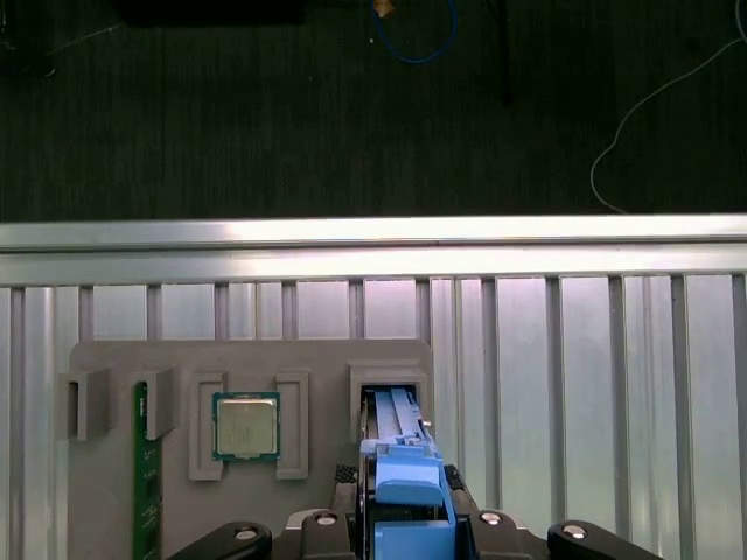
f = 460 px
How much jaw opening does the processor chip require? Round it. Roughly 0.03 metres.
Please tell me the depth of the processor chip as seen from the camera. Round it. Estimated at 0.25 metres.
